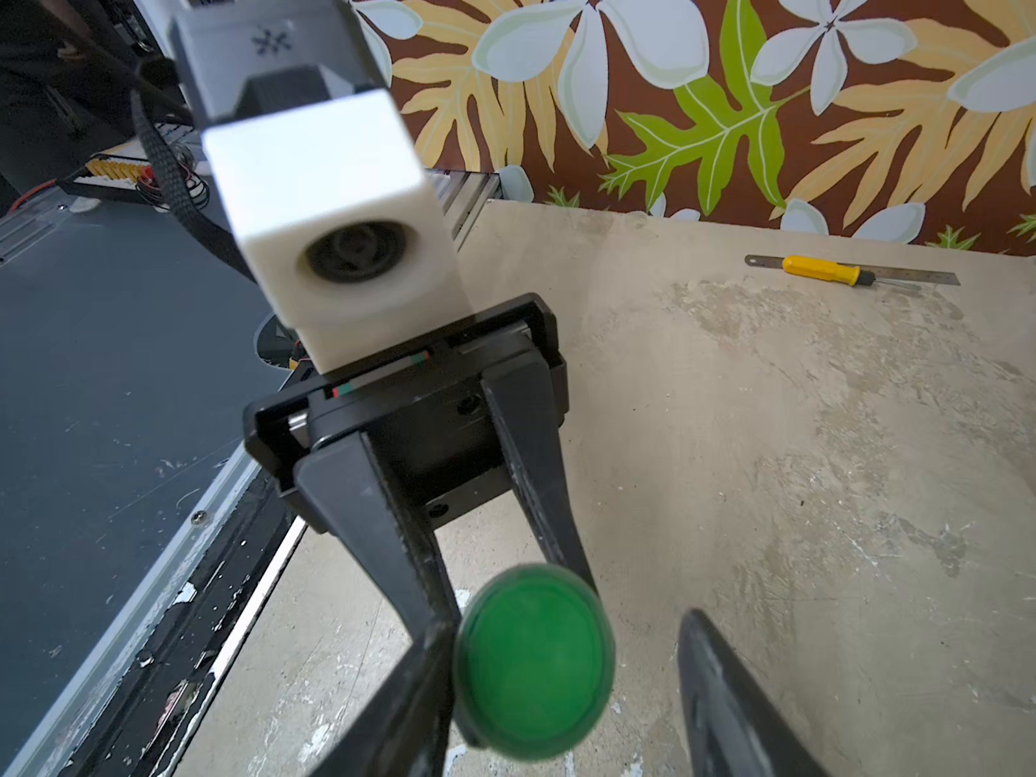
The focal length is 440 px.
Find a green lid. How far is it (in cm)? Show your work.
Location: (535, 645)
Edge pixels: (454, 662), (614, 662)
Apparent size = 614 − 454 = 160 px
Real size ≈ 3.2 cm
Distance from the camera = focal length × real size ÷ apparent size = 440 × 3.2 ÷ 160 = 8.8 cm
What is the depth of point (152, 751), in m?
0.252
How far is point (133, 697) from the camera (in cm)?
26.7
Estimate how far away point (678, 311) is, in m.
0.451
